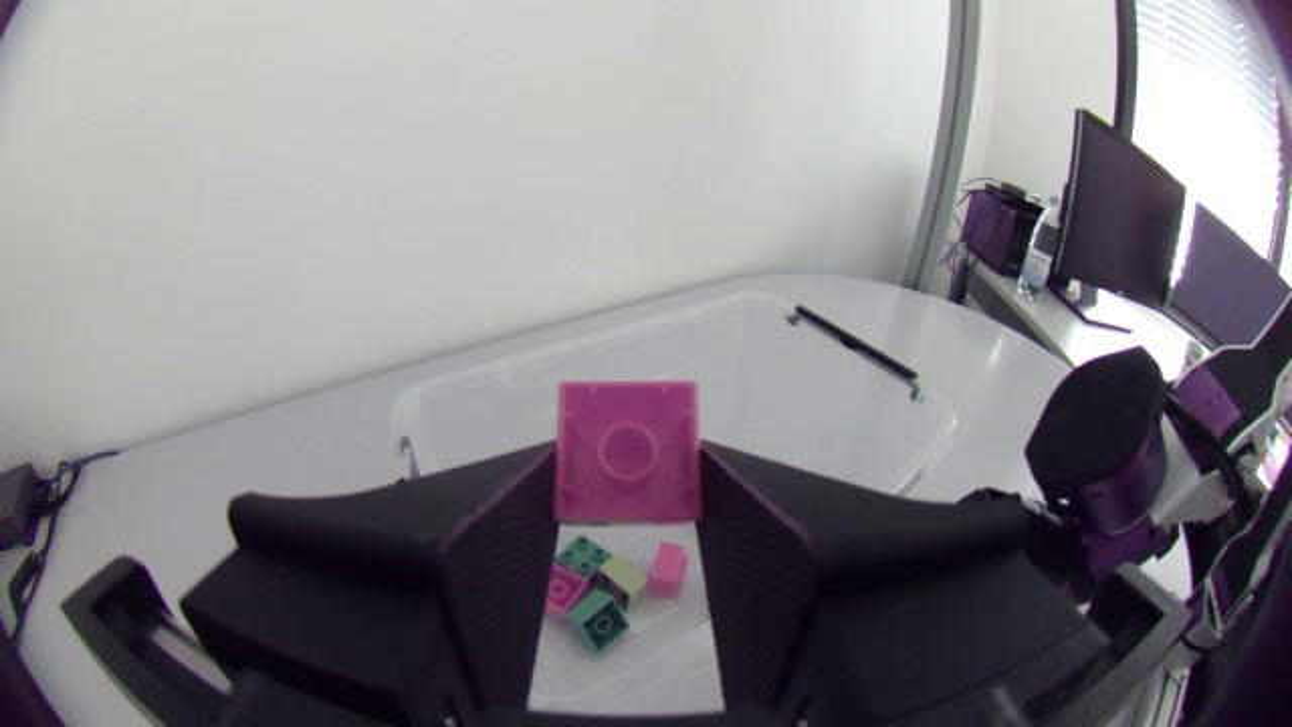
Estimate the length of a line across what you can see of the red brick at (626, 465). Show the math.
Real size ≈ 3.1 cm
Endpoints: (626, 382), (626, 522)
Size in pixels = 522 − 382 = 140 px
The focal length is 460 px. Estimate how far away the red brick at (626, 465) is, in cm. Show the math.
Depth = focal length × real size ÷ size in pixels = 460 × 3.1 ÷ 140 = 10.2 cm
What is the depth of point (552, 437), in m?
0.280
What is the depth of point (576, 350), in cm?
27.5
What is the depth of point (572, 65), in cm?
49.2
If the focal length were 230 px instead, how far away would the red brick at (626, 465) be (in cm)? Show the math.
Depth = focal length × real size ÷ size in pixels = 230 × 3.1 ÷ 140 = 5.1 cm
